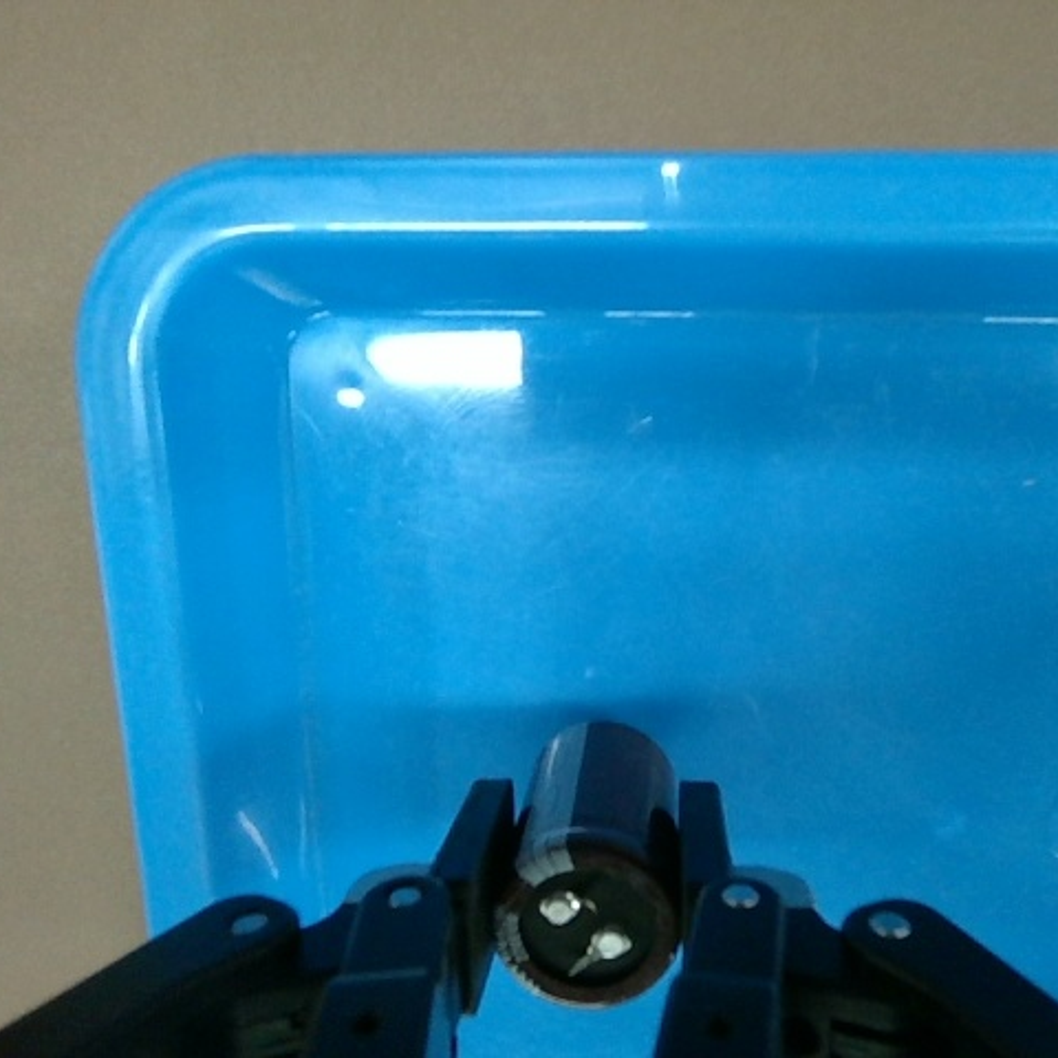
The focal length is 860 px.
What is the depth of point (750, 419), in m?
0.172
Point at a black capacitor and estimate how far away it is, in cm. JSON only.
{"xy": [587, 920], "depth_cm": 13.1}
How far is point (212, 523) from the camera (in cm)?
16.5
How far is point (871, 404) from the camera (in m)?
0.170
